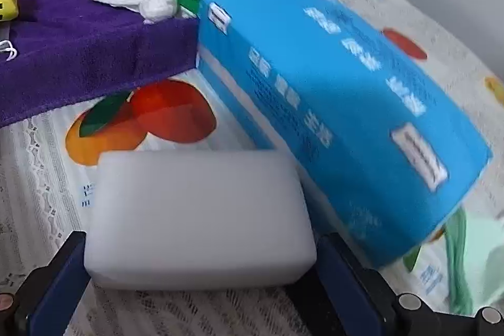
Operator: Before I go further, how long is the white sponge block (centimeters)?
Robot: 7.7
